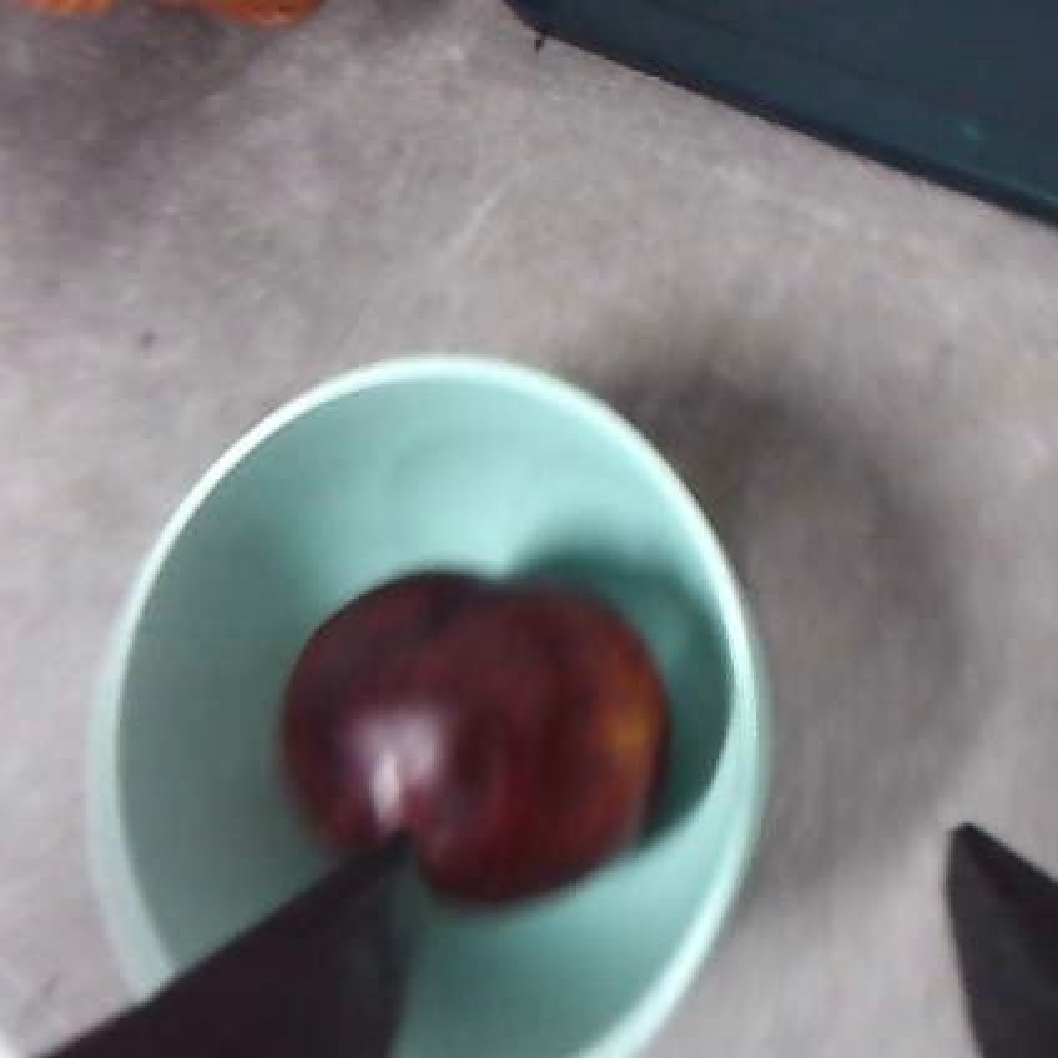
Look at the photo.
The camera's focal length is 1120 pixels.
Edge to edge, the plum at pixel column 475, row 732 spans 7 centimeters.
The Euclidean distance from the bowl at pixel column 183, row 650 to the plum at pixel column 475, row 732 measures 6 centimeters.
